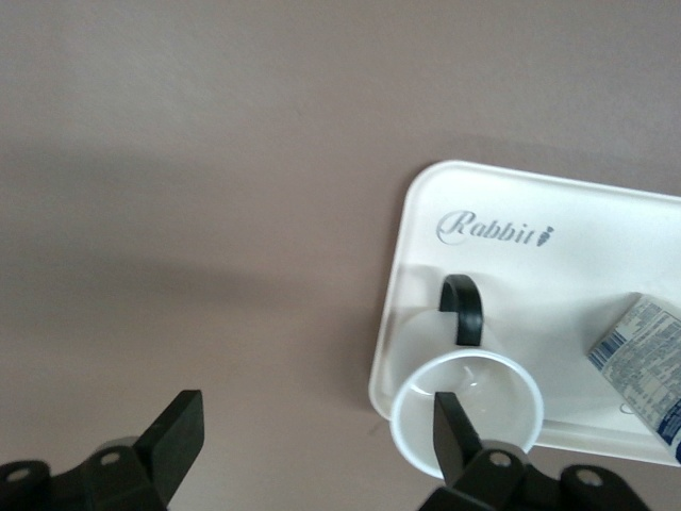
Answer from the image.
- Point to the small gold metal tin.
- No small gold metal tin in view, so I can't say.
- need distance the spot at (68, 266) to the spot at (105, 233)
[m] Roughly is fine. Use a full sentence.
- A straight line from the spot at (68, 266) to the spot at (105, 233) would be 0.04m long.
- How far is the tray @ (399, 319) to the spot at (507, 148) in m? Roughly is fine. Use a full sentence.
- The actual distance between the tray @ (399, 319) and the spot at (507, 148) is close to 0.15m.
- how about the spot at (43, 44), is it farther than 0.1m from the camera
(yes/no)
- Yes
